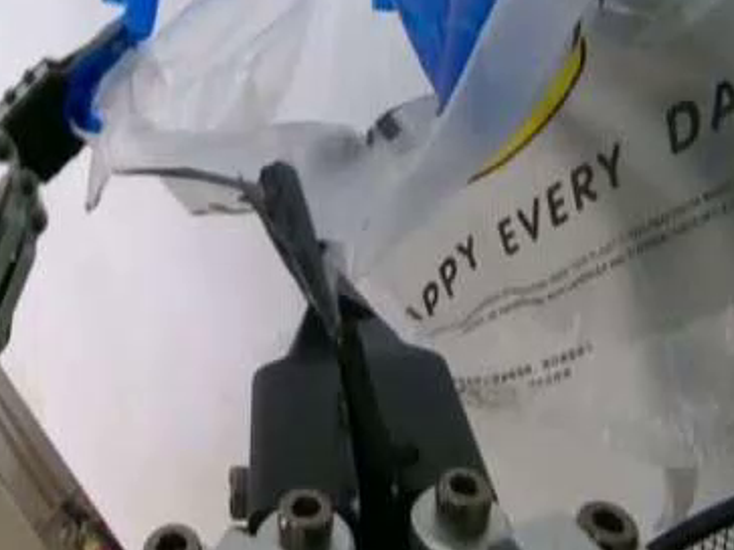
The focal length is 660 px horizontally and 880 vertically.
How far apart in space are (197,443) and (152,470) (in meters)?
0.097

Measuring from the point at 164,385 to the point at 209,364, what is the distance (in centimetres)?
7.6

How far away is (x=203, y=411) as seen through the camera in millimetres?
695

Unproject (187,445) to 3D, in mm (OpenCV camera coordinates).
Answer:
(-207, 147, 727)

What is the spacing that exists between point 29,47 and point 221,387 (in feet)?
1.061

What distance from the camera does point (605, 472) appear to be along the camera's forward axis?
51.0cm

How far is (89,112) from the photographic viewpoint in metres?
0.260

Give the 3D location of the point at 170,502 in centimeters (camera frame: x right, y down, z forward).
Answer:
(-24.3, 21.1, 77.7)

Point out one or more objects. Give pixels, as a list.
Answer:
- bag (597, 187)

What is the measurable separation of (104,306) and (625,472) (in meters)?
0.534

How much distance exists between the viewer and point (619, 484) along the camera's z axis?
19.86 inches

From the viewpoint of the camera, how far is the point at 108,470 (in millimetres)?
815

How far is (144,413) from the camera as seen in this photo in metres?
0.743

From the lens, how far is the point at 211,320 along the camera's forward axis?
2.125 ft

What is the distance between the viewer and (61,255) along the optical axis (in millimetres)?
715
